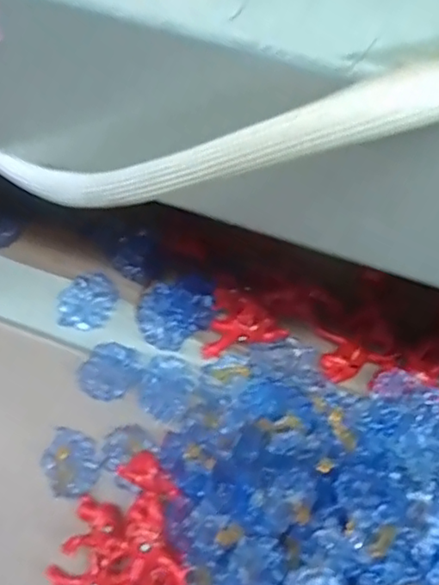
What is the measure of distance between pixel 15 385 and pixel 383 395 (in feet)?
0.80

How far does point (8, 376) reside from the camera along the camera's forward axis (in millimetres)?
409

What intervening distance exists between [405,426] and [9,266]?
0.870ft

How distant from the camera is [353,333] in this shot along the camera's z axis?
35.1cm

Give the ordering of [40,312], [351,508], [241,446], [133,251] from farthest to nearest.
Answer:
[40,312]
[133,251]
[241,446]
[351,508]

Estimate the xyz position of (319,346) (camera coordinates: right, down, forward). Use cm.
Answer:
(5.7, 3.1, 35.3)

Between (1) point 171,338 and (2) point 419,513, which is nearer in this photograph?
(2) point 419,513

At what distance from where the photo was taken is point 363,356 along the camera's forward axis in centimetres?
34.7

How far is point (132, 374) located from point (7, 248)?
0.378 ft

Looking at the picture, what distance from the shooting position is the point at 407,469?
0.33 m

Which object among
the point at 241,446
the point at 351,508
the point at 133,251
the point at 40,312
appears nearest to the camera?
the point at 351,508

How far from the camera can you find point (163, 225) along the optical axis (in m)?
0.37

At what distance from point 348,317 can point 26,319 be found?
21.4cm

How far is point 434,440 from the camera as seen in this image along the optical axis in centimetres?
32.6

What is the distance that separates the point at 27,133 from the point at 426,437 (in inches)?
10.26

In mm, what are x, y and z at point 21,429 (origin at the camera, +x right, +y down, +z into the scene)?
(-137, 95, 406)

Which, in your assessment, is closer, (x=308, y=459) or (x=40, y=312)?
(x=308, y=459)

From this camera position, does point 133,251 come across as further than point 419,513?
Yes

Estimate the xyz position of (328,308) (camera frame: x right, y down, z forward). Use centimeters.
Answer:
(6.3, 0.9, 35.6)

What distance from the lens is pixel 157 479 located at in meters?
0.32

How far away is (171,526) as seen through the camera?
0.31 meters

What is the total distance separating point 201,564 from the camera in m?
0.30

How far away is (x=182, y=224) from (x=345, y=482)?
171 mm
